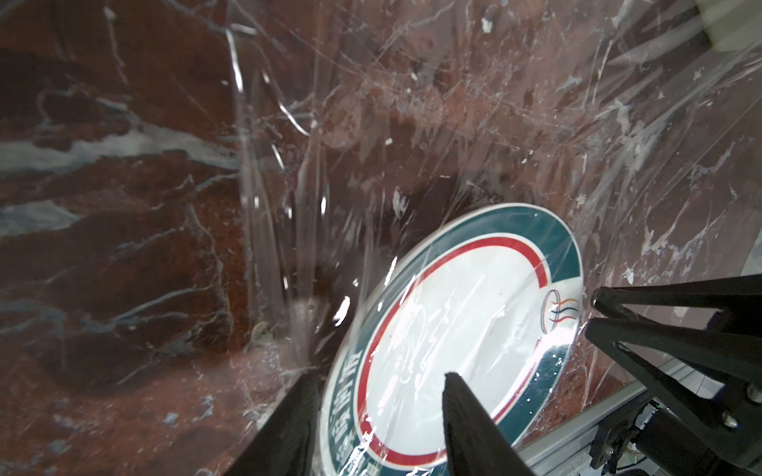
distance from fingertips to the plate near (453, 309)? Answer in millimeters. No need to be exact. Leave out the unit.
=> 66
